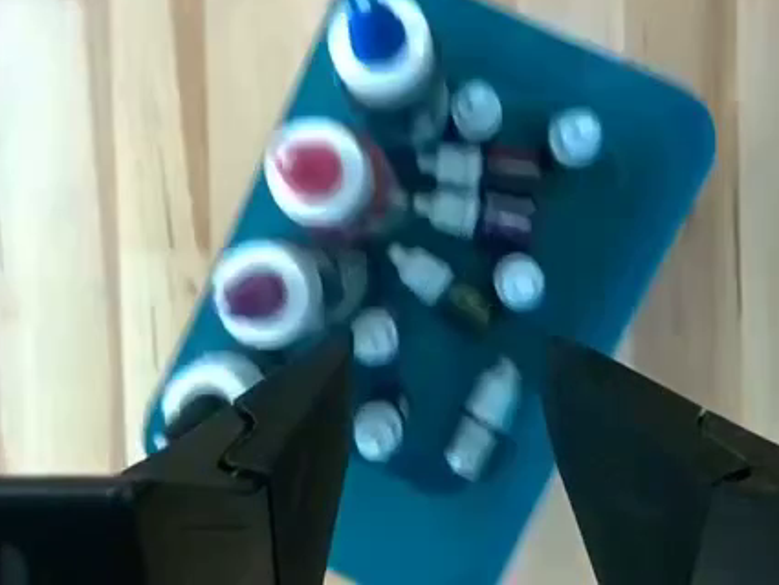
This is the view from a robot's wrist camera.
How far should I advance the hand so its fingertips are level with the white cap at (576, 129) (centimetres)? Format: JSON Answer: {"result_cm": 11}
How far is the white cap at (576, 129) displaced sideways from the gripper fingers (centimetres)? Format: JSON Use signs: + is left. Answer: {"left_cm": -5}
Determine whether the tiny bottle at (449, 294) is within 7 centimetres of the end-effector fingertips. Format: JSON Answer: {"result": false}
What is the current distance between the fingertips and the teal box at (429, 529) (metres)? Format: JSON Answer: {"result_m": 0.14}
